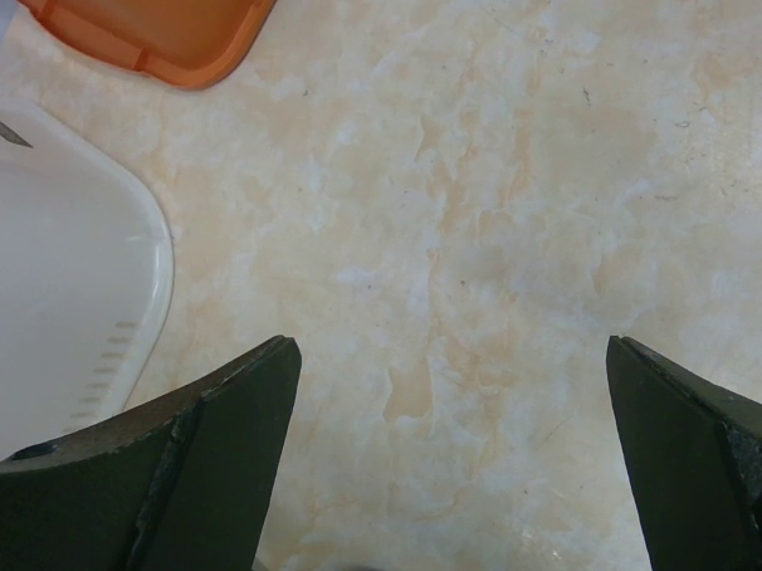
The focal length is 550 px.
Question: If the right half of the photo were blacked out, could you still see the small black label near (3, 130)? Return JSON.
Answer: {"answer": "yes"}

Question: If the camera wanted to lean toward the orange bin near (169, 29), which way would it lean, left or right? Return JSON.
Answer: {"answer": "left"}

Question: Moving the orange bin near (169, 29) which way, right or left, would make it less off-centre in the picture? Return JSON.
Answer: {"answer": "right"}

